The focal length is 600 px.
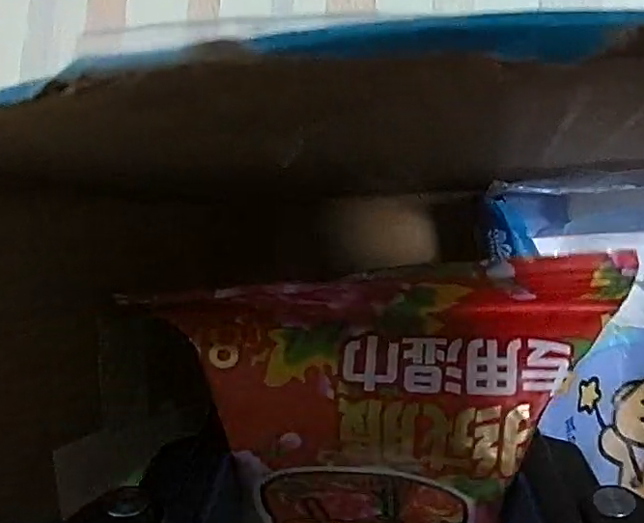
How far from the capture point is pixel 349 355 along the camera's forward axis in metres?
0.09

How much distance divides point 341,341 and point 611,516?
0.157 ft

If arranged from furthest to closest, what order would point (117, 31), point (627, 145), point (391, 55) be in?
point (117, 31) → point (627, 145) → point (391, 55)

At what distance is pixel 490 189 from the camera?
111 mm

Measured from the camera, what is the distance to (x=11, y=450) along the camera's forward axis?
8.5 centimetres

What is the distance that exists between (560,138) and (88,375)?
3.53 inches

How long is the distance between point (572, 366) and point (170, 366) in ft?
0.28

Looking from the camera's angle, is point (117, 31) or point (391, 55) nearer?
point (391, 55)

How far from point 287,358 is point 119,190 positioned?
0.04 meters

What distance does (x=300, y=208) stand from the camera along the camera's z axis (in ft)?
0.48

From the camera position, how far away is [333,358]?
89 mm

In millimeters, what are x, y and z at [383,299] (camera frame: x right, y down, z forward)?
(9, 6, 87)

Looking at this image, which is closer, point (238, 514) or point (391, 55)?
point (391, 55)

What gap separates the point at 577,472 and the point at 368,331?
0.04 meters

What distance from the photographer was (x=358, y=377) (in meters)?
0.09

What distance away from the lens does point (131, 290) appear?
115mm

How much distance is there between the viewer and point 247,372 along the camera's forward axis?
9.2cm

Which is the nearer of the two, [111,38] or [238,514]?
[238,514]

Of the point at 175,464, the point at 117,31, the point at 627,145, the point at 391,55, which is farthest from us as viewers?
the point at 117,31

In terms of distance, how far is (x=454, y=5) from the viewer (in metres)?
0.14

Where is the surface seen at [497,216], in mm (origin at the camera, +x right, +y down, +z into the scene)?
(34, -8, 110)

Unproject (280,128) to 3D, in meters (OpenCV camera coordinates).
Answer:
(-0.005, -0.015, 0.065)
